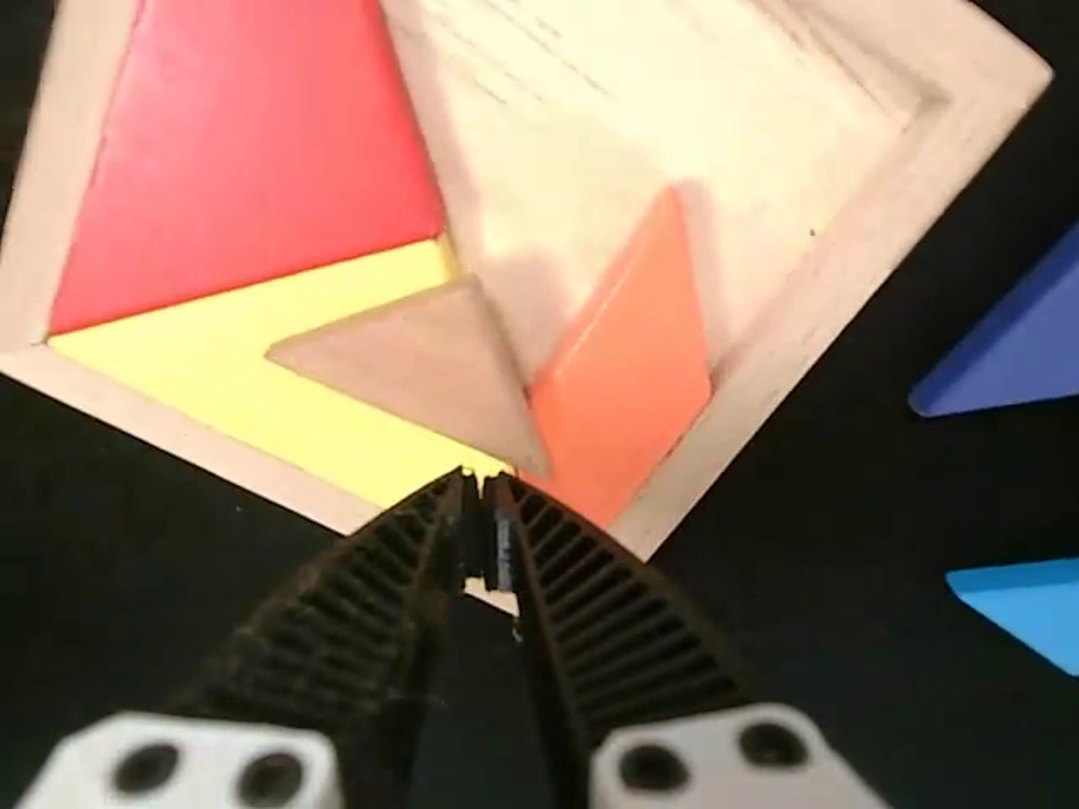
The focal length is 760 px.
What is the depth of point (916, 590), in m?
0.152
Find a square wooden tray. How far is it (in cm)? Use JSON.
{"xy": [801, 321], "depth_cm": 12.1}
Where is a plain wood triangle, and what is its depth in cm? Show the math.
Pixel: (413, 354)
Opposite edges: (404, 418), (464, 277)
Size in the image = sqrt((464 - 404)**2 + (418 - 277)**2) = 153 px
Real size ~ 2.6 cm
Depth = focal length * real size / size in the image = 760 * 2.6 / 153 = 12.9 cm
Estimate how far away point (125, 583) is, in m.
0.155
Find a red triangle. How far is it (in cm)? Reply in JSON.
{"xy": [236, 152], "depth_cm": 11.2}
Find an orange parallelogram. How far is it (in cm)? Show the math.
Pixel: (624, 380)
Opposite edges: (577, 317), (703, 405)
Size in the image = sqrt((703 - 577)**2 + (405 - 317)**2) = 154 px
Real size ~ 2.6 cm
Depth = focal length * real size / size in the image = 760 * 2.6 / 154 = 12.8 cm
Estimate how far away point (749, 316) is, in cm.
12.4
